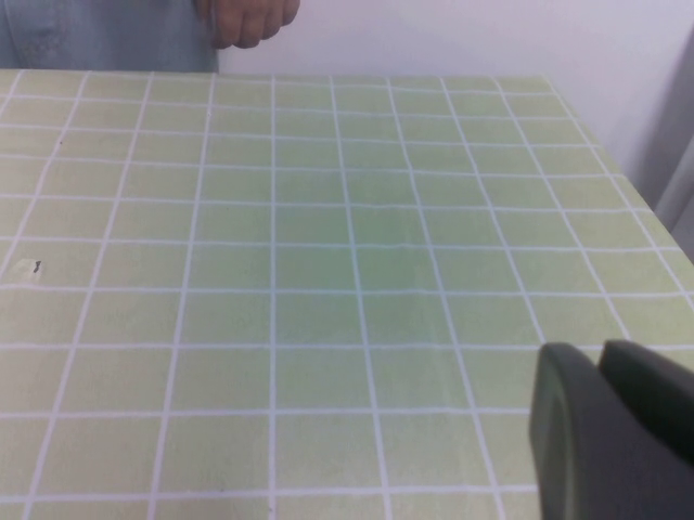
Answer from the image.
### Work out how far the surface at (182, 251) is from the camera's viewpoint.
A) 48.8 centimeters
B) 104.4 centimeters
A

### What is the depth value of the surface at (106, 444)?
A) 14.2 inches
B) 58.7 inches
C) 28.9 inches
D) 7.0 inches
A

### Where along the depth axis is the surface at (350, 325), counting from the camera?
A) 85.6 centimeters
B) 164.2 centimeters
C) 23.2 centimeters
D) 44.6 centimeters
D

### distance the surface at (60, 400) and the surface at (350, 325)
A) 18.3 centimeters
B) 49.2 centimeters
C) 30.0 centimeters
A

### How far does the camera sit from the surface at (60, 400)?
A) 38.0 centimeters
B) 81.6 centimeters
A

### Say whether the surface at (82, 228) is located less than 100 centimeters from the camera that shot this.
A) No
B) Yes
B

